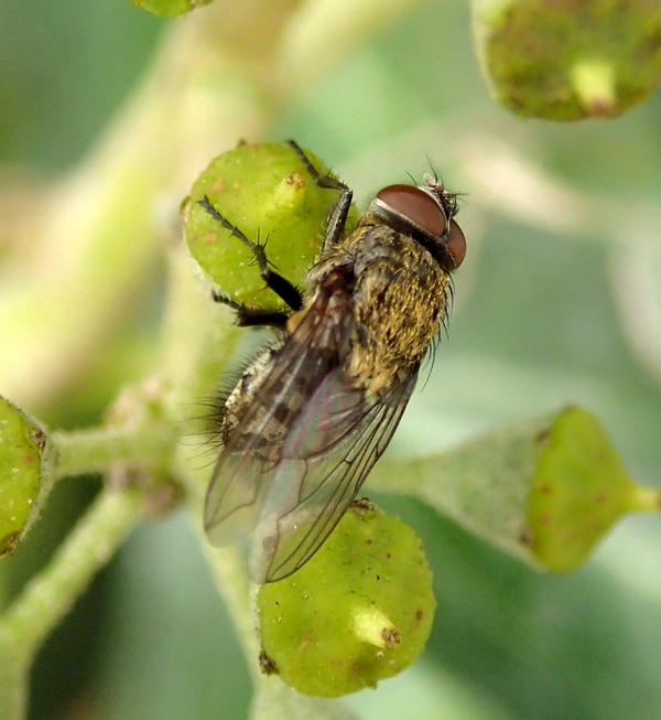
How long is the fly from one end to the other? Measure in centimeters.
~1.0 cm.
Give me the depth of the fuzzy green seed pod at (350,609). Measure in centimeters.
~3.6 cm.
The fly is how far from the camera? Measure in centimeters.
~4.0 cm.
